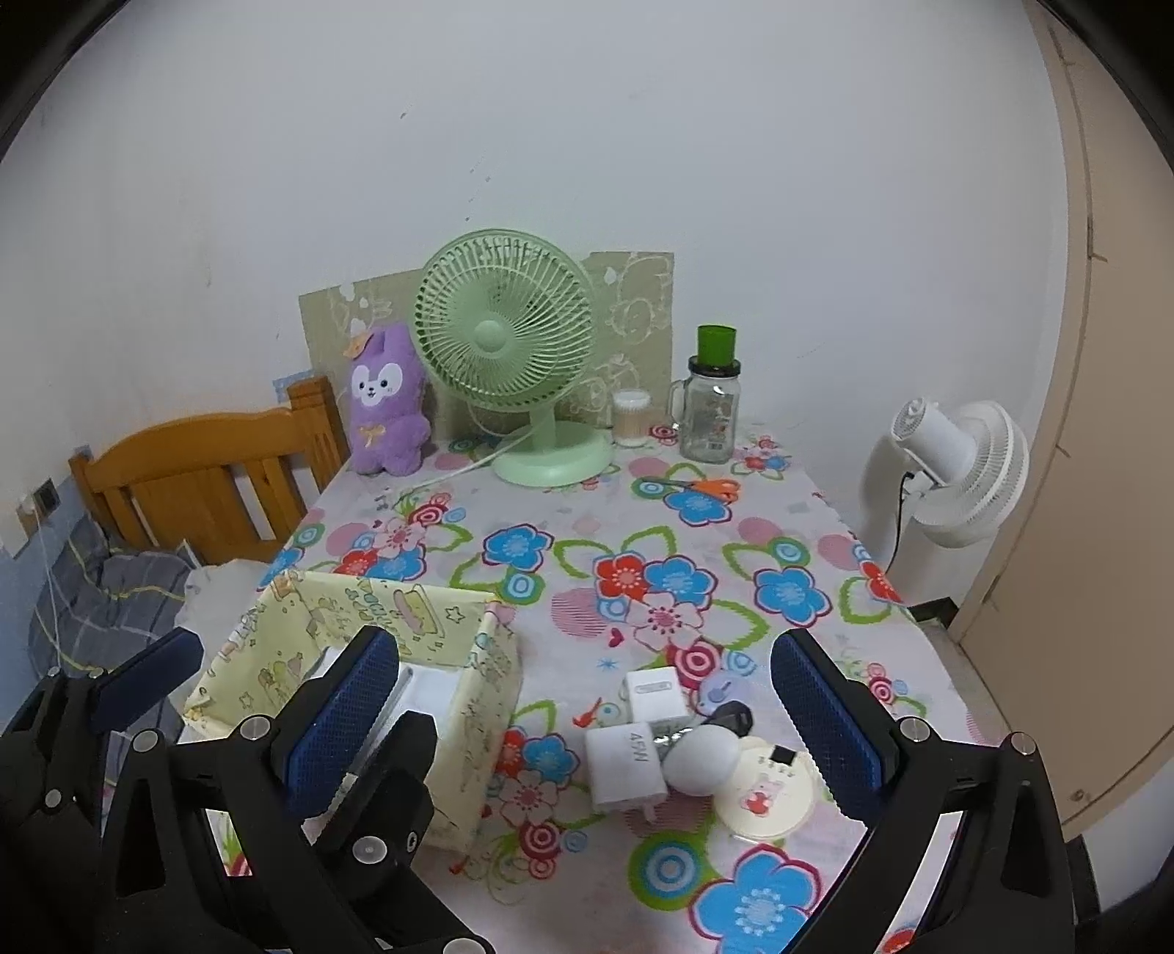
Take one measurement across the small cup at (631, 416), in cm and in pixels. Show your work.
Physical span ≈ 8.6 cm
Edges: (631, 390), (631, 447)
Span in the image = 447 - 390 = 57 px
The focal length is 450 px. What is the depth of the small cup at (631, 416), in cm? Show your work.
Depth = focal length · physical span / span in the image = 450 · 8.6 / 57 = 67.9 cm
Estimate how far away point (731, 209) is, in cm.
54.4
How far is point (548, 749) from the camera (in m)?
0.29
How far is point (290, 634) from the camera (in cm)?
30.2
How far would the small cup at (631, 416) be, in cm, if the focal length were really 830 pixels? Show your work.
Depth = focal length · physical span / span in the image = 830 · 8.6 / 57 = 125.2 cm
